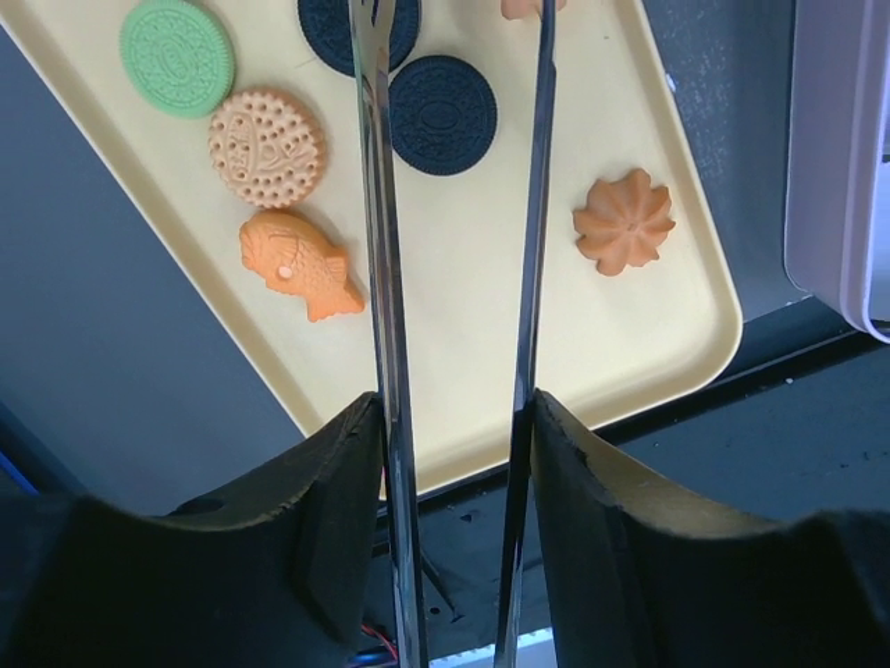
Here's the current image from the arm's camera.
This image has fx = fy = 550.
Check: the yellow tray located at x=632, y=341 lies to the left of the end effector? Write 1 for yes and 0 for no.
0
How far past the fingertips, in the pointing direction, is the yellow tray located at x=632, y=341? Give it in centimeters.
8.8
